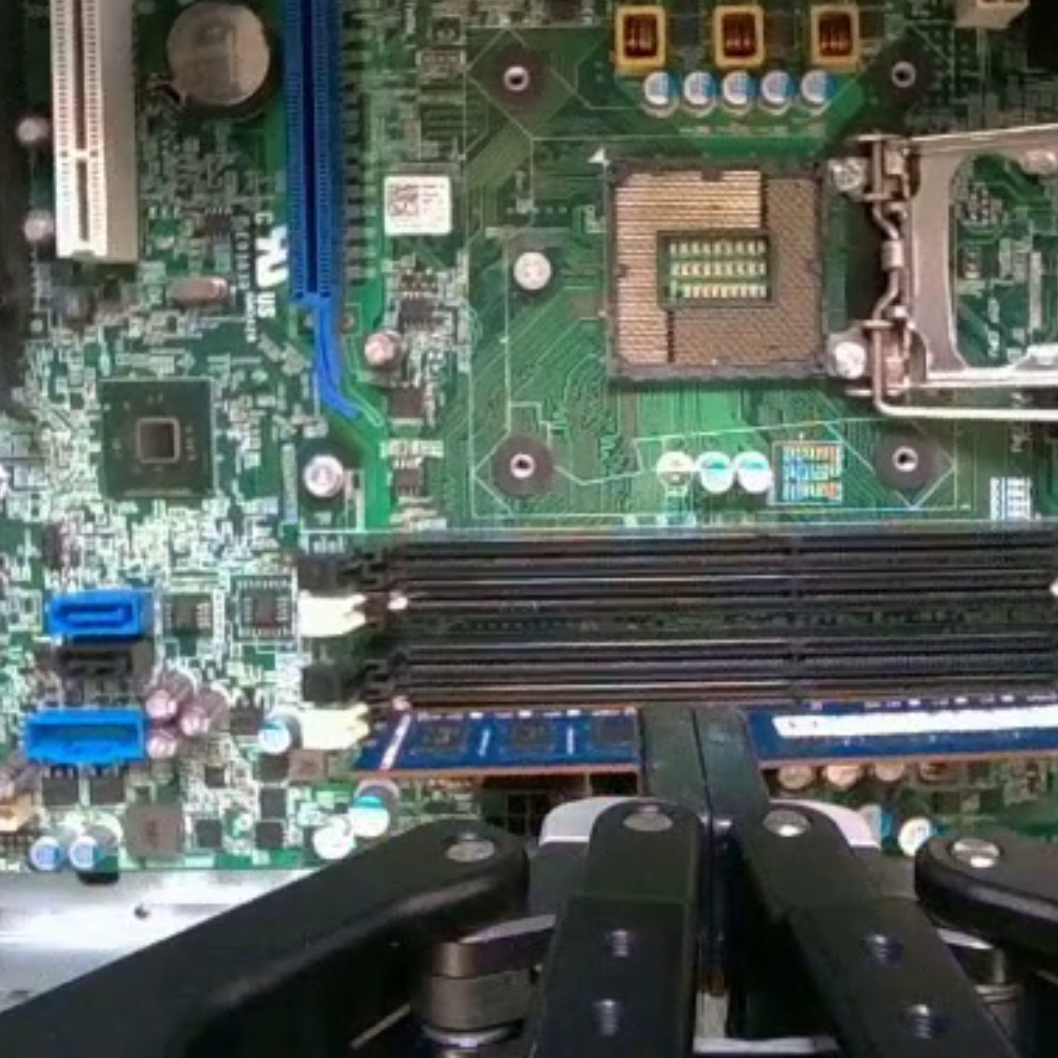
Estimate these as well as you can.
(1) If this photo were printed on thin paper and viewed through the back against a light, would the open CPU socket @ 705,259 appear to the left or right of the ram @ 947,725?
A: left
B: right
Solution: B
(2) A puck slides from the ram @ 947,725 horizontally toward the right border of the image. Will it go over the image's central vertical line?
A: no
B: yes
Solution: A
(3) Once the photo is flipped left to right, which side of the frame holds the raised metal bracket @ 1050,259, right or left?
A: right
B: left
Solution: B
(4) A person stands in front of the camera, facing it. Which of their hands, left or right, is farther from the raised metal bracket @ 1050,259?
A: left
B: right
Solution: B
